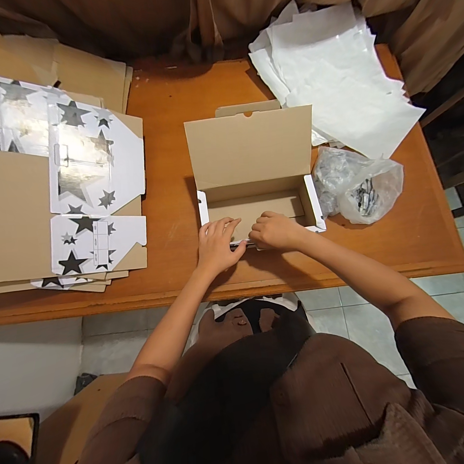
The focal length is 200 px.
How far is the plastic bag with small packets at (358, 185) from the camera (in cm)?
52.1
